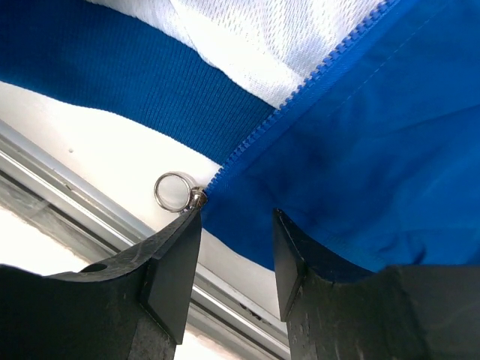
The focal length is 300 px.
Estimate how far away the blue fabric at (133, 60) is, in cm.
13.4
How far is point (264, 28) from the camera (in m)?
0.12
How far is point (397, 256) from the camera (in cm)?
16.2
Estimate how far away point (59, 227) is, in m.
0.16
